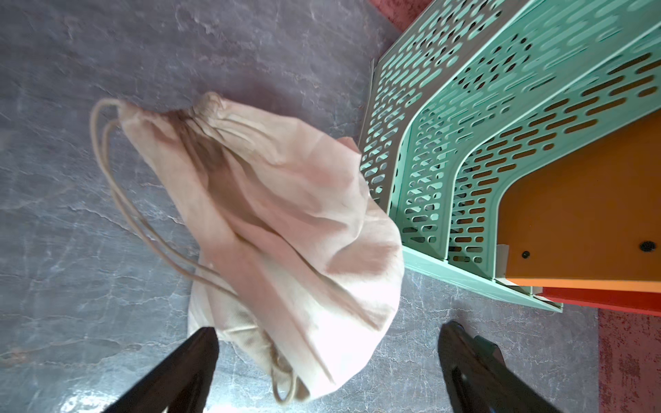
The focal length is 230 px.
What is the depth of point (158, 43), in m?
0.224
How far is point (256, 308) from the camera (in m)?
0.107
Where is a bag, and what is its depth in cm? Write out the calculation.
Position in the image: (297, 277)
Edges: (196, 105), (350, 377)
Size in pixels = sqrt((350 - 196)**2 + (377 - 105)**2) = 313 px
Real size ~ 16.8 cm
Distance from the camera = focal length * real size / size in pixels = 230 * 16.8 / 313 = 12.3 cm
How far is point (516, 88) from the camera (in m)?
0.224
